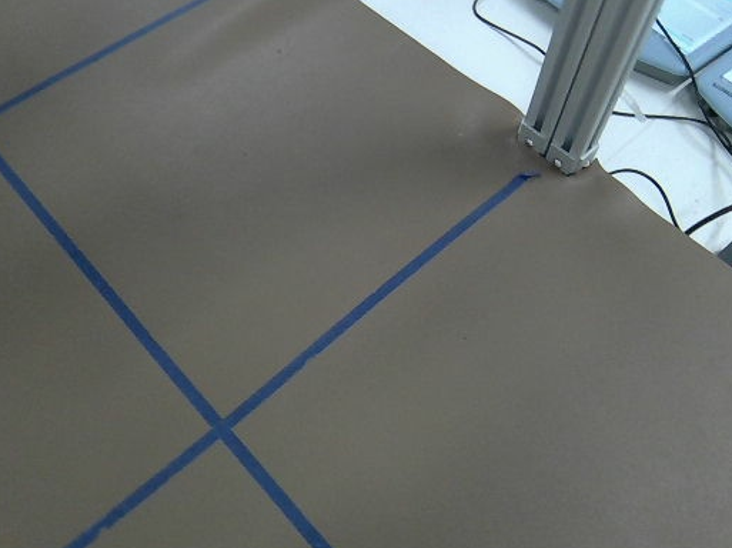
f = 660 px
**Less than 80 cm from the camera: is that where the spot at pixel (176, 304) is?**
Yes.

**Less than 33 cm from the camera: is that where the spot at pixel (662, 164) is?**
No.

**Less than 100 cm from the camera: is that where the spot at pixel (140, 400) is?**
Yes.

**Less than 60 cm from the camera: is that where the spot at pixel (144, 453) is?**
Yes.

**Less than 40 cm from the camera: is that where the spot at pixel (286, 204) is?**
No.

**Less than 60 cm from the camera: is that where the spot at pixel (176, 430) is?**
Yes.

